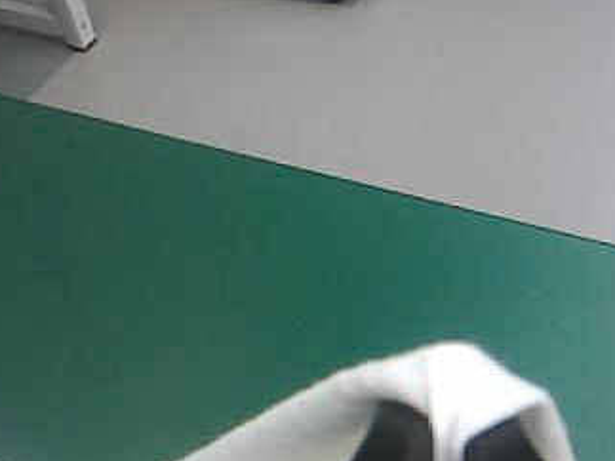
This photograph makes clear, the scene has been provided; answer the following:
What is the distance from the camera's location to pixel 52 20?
7.980 ft

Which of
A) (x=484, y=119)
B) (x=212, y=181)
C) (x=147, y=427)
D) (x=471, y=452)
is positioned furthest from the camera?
(x=484, y=119)

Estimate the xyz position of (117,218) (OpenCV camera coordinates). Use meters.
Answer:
(-0.154, -0.010, 0.800)

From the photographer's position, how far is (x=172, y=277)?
0.74 m

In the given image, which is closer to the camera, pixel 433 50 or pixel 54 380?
pixel 54 380

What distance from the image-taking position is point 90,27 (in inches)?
94.91

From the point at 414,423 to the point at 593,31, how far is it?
2235mm

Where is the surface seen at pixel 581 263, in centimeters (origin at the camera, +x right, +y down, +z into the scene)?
(20.8, 2.6, 69.7)

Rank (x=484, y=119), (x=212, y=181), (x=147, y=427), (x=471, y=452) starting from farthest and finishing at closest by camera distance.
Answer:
(x=484, y=119) > (x=212, y=181) > (x=147, y=427) > (x=471, y=452)

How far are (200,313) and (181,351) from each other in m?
0.04

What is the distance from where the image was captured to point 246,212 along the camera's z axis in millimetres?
786

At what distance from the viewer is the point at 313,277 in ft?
2.38

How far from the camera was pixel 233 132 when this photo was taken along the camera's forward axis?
2100 mm

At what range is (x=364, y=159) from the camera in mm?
1977

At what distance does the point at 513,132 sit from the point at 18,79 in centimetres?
118.5

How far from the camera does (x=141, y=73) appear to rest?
230.0 cm

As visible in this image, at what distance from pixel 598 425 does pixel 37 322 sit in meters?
0.41

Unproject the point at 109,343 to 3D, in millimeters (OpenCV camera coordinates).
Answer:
(-141, 81, 705)

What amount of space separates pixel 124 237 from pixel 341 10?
1.71 m

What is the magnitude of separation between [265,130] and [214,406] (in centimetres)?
147.6

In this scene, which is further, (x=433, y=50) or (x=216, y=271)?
(x=433, y=50)

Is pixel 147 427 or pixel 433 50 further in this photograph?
pixel 433 50

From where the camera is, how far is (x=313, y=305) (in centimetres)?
70.5
